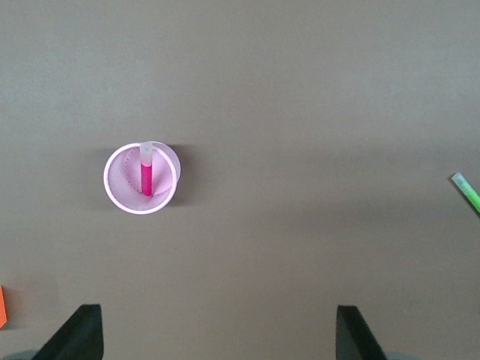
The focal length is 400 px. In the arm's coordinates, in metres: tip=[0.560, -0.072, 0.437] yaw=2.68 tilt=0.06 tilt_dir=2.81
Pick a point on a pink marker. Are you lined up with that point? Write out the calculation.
Pink marker: at (147, 175)
Where the gripper would land: (222, 197)
Error right in the image ≈ -0.097 m
Error up in the image ≈ 0.040 m
Image right, in the arm's axes = (cos(yaw), sin(yaw)) = (cos(2.68), sin(2.68)) = (-0.895, 0.445)
Image up, in the arm's axes = (-sin(yaw), cos(yaw)) = (-0.445, -0.895)
Move = error right · image right + error up · image up = -0.097 · (-0.895, 0.445) + 0.040 · (-0.445, -0.895) = (0.069, -0.079) m
Goal = tip + move = (0.560, -0.072) + (0.069, -0.079) = (0.629, -0.151) m
Length of the move = √(0.069² + (-0.079)²) = 0.105 m
Lined up (within 0.02 m)? 0.105 ≥ 0.02, so no
